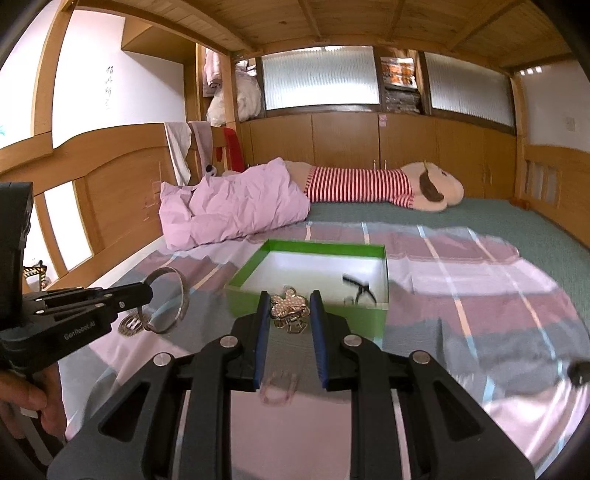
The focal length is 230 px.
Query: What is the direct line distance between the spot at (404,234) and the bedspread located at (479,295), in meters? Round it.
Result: Best guess: 0.35 meters.
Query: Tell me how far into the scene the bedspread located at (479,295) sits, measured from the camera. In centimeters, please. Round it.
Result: 35 centimeters.
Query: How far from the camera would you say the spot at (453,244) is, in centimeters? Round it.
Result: The depth is 57 centimeters.
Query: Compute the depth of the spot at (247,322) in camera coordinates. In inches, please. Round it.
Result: 4 inches.
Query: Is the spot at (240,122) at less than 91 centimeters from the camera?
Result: No
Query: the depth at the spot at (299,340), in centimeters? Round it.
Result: 34 centimeters, roughly.
